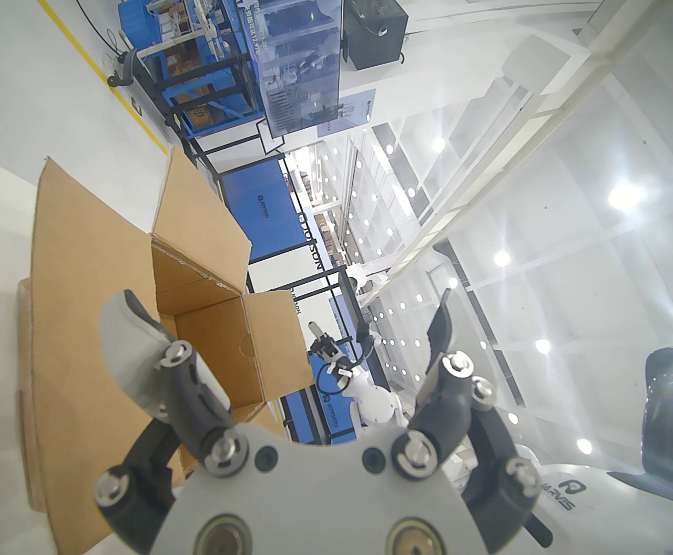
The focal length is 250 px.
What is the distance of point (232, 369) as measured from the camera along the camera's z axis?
508 millimetres

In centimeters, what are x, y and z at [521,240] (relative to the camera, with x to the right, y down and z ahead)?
(351.8, -73.3, 429.2)

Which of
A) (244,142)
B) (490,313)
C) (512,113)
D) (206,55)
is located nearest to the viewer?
(206,55)

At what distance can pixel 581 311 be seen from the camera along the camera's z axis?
3678 mm

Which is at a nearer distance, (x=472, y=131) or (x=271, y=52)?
(x=271, y=52)

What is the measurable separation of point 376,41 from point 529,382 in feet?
19.64

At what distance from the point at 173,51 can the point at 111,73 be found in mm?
1125

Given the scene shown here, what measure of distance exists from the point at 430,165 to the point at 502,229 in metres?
1.79

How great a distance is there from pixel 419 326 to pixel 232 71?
21.568ft

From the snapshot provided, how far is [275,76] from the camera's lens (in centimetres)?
218.6

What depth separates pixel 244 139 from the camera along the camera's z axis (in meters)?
3.10

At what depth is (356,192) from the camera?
622.5 cm

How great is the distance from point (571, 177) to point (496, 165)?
3.455 ft

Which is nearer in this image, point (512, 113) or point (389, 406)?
point (389, 406)

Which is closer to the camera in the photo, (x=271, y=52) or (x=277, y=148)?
(x=271, y=52)

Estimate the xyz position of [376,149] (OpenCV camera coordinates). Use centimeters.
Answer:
(116.1, -278.9, 523.2)

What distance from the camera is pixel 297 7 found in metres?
1.74

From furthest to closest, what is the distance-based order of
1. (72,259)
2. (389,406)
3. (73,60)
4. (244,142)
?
(244,142) → (73,60) → (389,406) → (72,259)

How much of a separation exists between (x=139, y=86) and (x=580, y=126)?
5.45 meters

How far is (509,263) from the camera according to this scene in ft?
14.90

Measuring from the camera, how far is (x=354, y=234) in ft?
21.64

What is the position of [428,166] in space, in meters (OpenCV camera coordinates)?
(2.069, -2.233, 4.779)

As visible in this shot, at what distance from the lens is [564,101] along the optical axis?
3.30m
